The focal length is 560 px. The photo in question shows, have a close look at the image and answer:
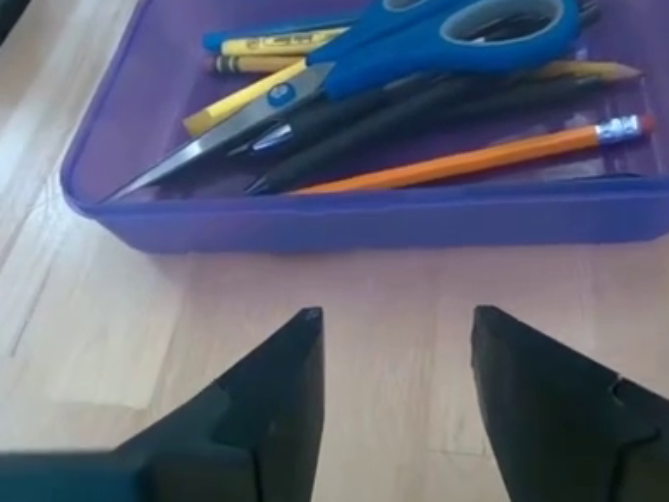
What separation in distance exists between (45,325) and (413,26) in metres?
0.181

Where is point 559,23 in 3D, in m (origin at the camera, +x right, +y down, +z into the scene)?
(0.077, -0.077, 0.185)

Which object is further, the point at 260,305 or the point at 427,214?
the point at 260,305

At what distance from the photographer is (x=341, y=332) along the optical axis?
18.3cm

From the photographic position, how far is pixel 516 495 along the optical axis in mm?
85

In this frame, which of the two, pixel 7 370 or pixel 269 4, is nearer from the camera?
pixel 7 370

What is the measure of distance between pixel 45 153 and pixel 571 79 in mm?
240

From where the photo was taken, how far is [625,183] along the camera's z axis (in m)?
0.145

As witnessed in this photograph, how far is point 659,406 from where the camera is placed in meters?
0.067

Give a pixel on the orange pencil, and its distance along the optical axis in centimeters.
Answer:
[491, 157], 19.2 centimeters

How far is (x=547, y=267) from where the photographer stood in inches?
6.85

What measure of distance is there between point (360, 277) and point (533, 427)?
4.52 inches

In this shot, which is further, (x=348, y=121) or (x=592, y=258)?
(x=348, y=121)

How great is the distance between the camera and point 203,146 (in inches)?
8.43

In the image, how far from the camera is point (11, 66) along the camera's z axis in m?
0.326

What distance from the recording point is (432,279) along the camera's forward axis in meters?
0.183

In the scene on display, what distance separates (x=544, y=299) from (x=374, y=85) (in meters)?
0.099

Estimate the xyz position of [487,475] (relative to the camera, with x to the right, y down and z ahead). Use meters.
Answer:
(0.042, 0.061, 0.150)
